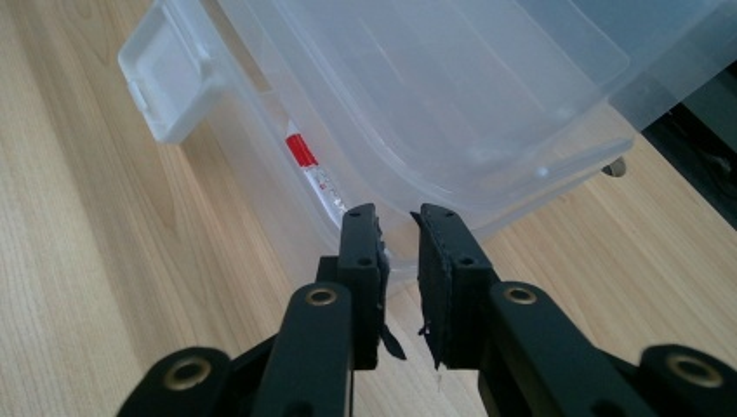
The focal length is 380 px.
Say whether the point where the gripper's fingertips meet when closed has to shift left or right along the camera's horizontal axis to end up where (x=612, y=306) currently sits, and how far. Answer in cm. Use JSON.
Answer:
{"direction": "right", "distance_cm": 18.2}

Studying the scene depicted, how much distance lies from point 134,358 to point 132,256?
0.056 meters

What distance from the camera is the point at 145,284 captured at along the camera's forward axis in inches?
8.21

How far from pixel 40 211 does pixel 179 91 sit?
10.8 centimetres

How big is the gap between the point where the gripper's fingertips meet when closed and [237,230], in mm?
155

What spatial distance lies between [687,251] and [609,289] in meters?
0.118

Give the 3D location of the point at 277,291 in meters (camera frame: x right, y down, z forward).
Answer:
(-0.054, 0.050, 0.226)

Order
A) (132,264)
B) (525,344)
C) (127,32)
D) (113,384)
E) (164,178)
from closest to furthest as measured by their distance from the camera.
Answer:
(525,344)
(113,384)
(132,264)
(164,178)
(127,32)

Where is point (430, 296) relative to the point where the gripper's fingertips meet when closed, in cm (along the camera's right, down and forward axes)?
(0.6, 1.4, -2.5)

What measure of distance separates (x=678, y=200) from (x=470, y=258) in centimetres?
42.5

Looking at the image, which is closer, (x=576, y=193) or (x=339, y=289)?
(x=339, y=289)

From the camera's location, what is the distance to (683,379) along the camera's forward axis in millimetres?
51

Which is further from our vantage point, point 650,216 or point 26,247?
point 650,216

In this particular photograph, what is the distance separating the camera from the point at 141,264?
0.213 m

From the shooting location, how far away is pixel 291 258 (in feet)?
0.783

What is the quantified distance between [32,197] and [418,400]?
0.251m

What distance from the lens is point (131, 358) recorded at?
0.624 feet

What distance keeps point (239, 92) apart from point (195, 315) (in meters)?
0.122

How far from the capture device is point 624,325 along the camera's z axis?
0.941 feet

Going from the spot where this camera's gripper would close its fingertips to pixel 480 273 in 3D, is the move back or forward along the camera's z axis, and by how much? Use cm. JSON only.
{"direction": "back", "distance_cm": 3.8}

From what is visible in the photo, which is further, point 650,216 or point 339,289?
point 650,216

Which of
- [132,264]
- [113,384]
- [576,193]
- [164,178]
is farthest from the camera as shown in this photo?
[576,193]

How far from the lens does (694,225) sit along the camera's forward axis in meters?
0.370

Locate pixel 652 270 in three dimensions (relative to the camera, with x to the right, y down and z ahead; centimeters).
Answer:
(24.6, 5.3, 32.4)

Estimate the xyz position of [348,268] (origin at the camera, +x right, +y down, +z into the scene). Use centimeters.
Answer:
(-0.4, 1.2, 7.7)

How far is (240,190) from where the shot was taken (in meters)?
0.252

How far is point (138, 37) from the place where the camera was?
0.209 meters
